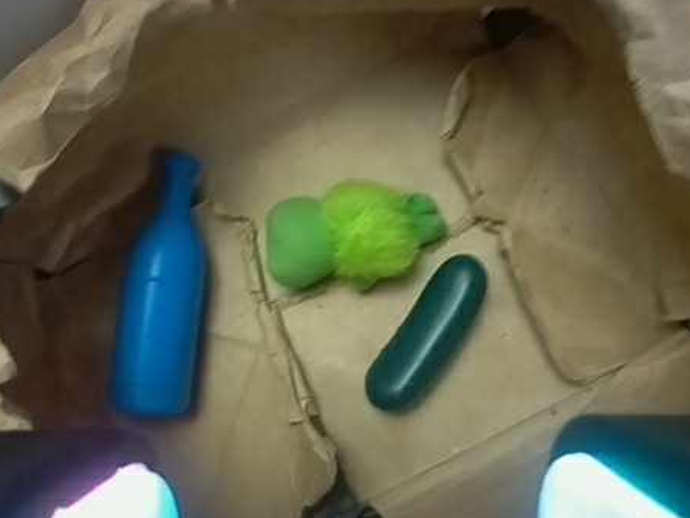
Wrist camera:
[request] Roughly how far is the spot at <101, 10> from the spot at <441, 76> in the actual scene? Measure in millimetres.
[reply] 146
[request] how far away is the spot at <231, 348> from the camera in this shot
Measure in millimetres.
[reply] 224
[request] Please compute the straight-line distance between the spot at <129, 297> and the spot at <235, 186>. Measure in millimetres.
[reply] 71
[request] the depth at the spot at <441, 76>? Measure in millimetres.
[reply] 235
